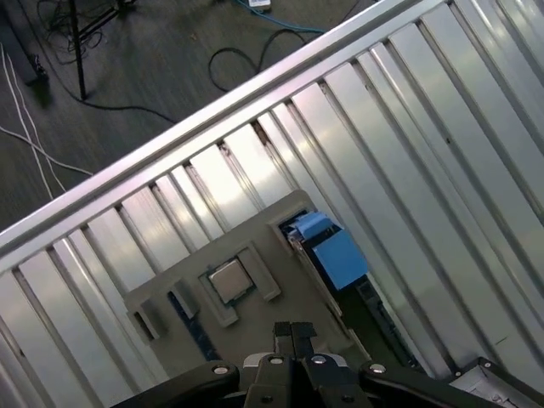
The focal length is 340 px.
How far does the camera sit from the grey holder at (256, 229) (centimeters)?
32.9 cm

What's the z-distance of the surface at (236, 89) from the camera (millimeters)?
341 mm

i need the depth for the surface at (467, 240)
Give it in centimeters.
34.2 cm

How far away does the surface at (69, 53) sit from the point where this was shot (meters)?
1.181 m

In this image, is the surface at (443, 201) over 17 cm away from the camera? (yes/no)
yes

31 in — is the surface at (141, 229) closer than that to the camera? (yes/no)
yes

